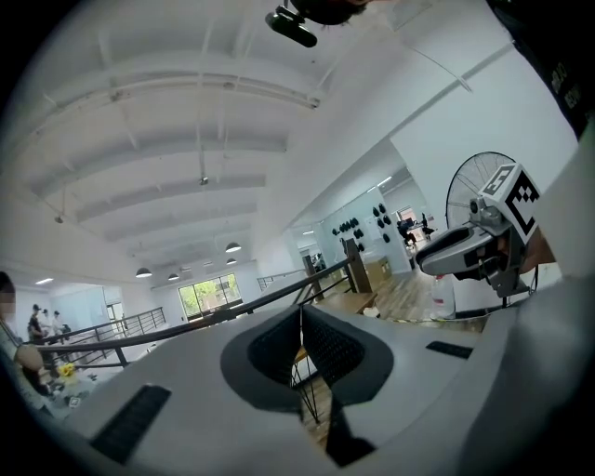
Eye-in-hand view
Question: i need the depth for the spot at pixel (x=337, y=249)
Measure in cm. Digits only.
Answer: 479.9

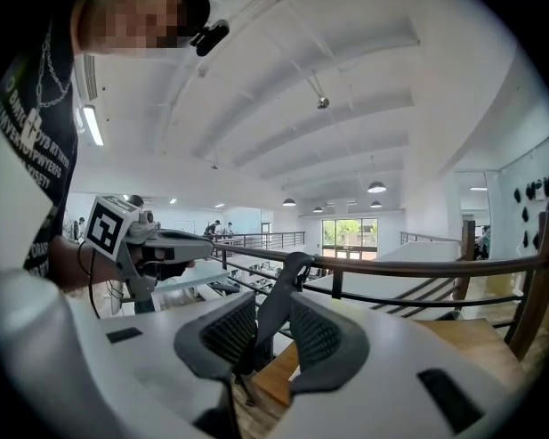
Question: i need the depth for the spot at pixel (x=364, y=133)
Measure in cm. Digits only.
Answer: 284.6

